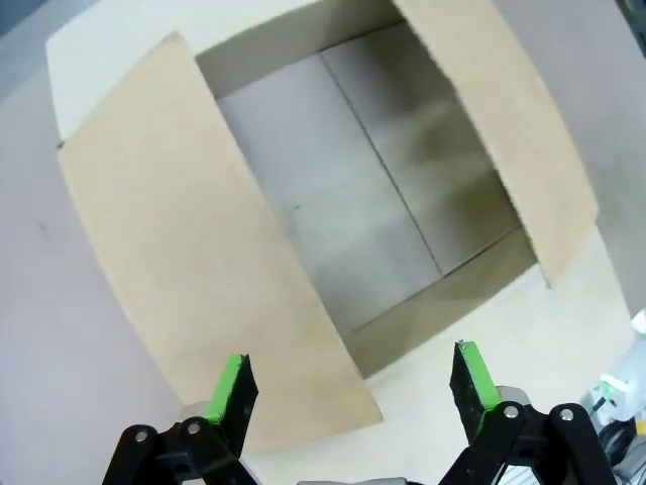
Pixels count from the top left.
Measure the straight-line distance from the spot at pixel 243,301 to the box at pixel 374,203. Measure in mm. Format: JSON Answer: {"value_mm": 183}
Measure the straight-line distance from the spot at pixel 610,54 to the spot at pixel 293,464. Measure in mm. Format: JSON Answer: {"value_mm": 658}
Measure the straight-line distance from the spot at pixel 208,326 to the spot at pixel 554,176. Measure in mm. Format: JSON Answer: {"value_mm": 250}
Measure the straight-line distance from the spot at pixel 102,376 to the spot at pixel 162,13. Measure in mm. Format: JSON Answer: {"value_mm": 337}
